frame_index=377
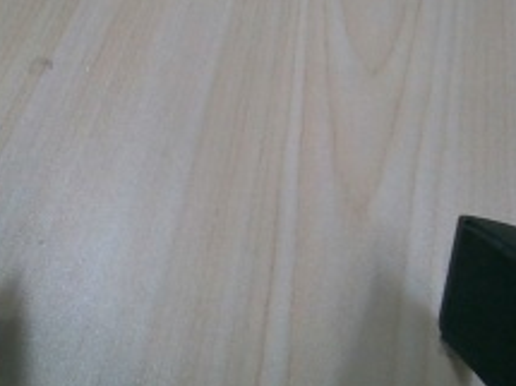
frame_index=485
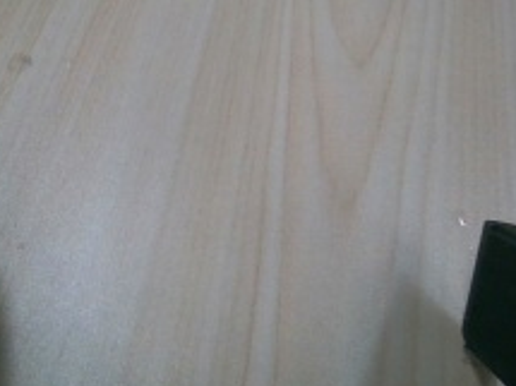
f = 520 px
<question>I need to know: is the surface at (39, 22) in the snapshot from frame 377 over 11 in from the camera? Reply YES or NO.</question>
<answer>NO</answer>
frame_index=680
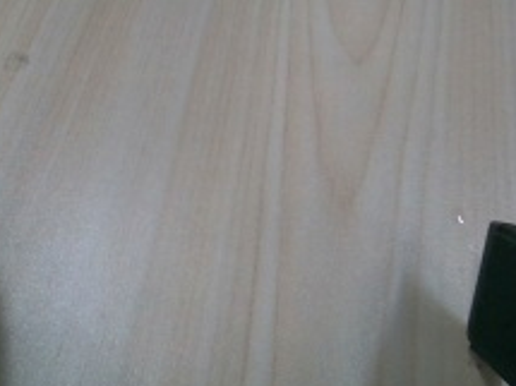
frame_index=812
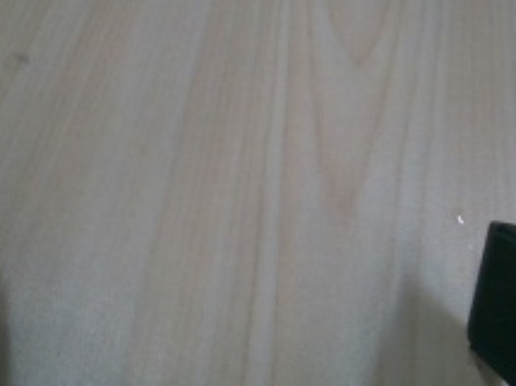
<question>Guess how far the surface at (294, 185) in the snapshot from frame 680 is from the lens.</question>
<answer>4.5 in</answer>
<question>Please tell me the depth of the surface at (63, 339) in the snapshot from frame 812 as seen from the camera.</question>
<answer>3.6 in</answer>
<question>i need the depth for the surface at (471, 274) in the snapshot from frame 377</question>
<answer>3.3 in</answer>
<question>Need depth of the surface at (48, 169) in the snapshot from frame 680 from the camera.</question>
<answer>4.2 in</answer>
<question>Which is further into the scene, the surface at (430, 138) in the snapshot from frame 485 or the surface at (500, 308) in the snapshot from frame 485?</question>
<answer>The surface at (430, 138) in the snapshot from frame 485</answer>
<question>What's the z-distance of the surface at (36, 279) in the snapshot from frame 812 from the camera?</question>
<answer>3.8 in</answer>
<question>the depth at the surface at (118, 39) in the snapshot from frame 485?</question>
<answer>5.1 in</answer>
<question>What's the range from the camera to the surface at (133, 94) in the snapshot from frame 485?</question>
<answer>4.8 in</answer>
